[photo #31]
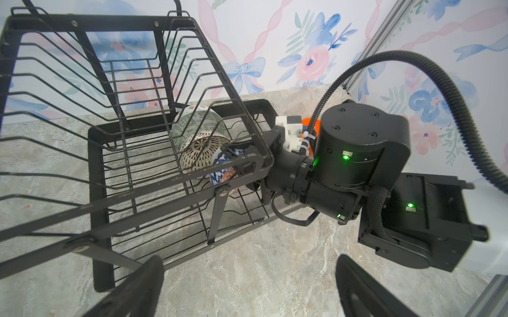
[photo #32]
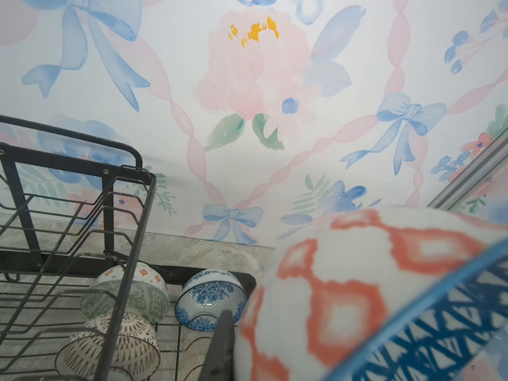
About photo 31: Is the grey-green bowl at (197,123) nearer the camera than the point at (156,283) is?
No
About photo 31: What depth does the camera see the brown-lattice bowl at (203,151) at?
Roughly 33.5 cm
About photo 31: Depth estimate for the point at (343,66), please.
Roughly 70.7 cm
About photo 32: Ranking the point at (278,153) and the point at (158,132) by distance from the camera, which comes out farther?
The point at (278,153)
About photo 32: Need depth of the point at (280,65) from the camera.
Roughly 36.3 cm
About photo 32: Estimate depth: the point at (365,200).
Roughly 57.3 cm
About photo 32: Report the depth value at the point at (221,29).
Roughly 32.2 cm
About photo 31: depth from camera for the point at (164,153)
Roughly 42.5 cm
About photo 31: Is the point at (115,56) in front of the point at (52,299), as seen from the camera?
No
